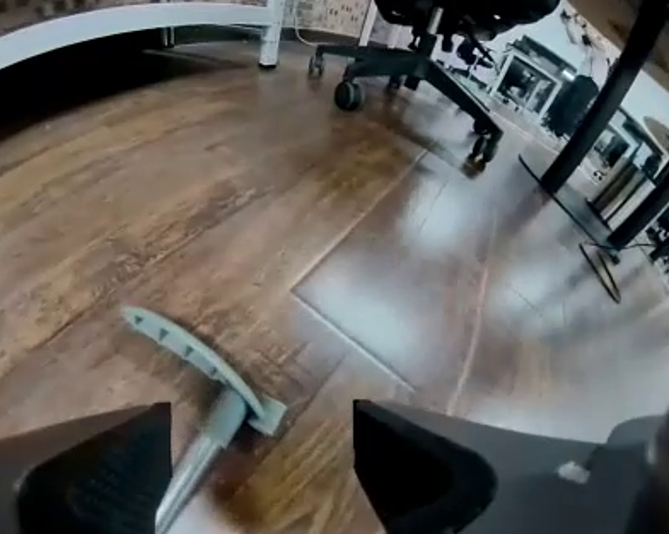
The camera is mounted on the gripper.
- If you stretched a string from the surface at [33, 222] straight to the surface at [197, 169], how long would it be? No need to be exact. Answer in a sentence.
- The straight-line distance between the surface at [33, 222] and the surface at [197, 169] is 20 cm.
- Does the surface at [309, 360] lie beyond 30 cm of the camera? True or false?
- False
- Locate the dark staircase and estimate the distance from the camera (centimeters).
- I can't see the dark staircase here.
